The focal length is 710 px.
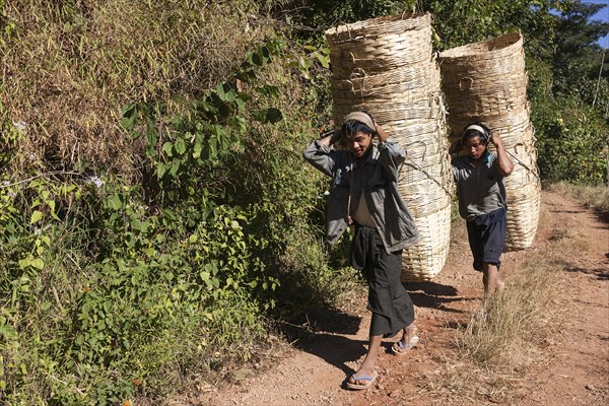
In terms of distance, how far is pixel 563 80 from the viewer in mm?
21953

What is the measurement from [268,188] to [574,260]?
3492mm

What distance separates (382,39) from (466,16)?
15.1 feet

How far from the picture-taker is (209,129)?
4.13m

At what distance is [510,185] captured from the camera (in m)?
5.89

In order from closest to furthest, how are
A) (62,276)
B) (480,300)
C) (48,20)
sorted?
(62,276), (48,20), (480,300)

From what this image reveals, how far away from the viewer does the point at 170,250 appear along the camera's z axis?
13.8ft

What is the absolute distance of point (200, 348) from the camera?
4.05 m

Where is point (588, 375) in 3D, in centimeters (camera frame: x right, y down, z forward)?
(176, 107, 438)

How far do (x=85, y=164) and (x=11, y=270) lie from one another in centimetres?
78

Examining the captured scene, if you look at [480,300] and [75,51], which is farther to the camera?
[480,300]

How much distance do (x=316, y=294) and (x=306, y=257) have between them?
329 mm

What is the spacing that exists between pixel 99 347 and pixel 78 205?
0.87 meters

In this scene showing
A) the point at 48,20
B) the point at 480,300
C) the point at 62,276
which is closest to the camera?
the point at 62,276

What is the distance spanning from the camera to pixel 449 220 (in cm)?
505

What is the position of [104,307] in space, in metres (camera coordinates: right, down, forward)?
(-1.03, 0.53, 3.61)

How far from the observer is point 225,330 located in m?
4.34

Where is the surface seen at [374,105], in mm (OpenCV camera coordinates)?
(447, -630, 4539)

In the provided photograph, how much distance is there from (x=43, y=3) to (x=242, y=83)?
4.63ft

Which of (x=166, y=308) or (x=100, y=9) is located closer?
(x=166, y=308)

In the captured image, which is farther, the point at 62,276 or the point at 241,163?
the point at 241,163

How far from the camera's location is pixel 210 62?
495cm

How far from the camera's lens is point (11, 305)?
3535 mm
